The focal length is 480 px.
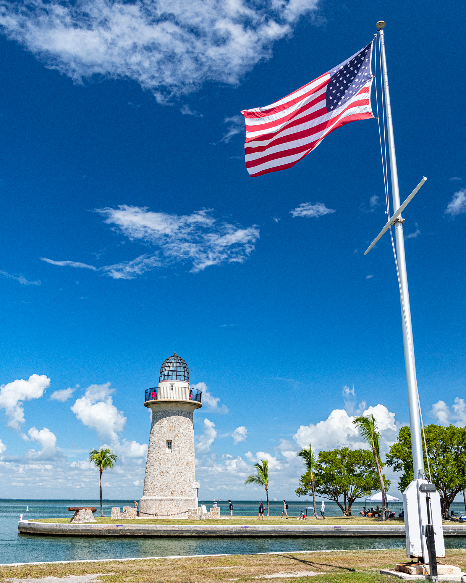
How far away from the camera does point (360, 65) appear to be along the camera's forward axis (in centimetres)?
1346

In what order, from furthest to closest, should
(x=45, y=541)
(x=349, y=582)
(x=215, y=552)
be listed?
(x=45, y=541) → (x=215, y=552) → (x=349, y=582)

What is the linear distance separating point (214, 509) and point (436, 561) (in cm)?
2703

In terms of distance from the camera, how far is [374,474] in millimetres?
45754

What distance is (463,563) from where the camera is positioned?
13.2 metres

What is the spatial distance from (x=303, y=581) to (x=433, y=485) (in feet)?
12.1

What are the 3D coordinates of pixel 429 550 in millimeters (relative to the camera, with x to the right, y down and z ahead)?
(4232, 5592, 10304)

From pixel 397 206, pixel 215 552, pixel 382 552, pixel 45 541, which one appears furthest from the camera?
pixel 45 541

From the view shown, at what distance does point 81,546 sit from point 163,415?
12.6 meters

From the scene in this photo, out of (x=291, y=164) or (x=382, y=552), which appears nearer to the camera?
(x=291, y=164)

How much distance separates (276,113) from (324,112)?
1652 millimetres

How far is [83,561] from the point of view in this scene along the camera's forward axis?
1687 cm

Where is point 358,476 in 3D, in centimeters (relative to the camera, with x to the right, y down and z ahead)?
(1205, 1770, 4585)

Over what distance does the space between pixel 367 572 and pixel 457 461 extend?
106ft

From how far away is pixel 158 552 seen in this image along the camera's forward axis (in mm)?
22224

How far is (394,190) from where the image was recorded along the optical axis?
12844mm

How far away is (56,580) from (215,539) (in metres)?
17.4

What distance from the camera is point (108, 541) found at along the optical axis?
27.1 meters

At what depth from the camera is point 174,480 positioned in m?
35.4

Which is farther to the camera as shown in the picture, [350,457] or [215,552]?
[350,457]

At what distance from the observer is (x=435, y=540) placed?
10.8 metres

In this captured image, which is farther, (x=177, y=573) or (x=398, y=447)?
(x=398, y=447)

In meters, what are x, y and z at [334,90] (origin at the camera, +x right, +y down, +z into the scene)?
(2.92, -5.77, 13.74)
